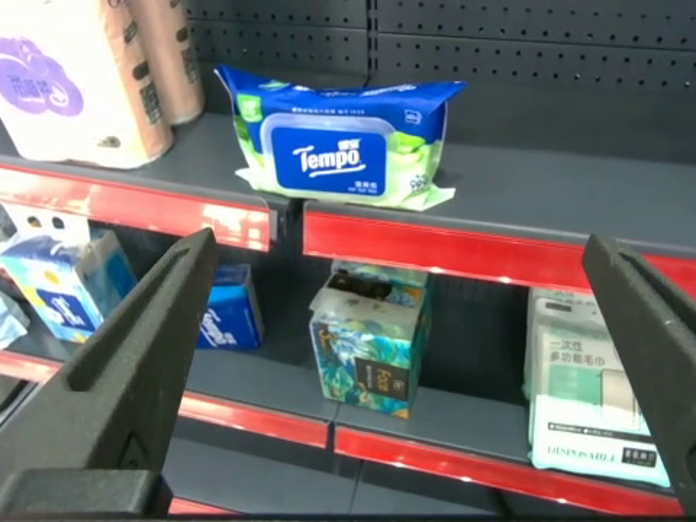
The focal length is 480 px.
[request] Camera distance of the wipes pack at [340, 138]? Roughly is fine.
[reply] 38 centimetres
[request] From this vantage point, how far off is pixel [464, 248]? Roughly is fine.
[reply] 40 centimetres
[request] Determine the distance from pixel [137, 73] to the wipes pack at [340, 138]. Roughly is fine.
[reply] 21 centimetres
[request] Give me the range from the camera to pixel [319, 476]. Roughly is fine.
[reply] 88 centimetres
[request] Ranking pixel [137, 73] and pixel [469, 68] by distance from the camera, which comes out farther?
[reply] Pixel [469, 68]
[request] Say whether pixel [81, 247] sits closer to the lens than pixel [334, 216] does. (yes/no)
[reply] No
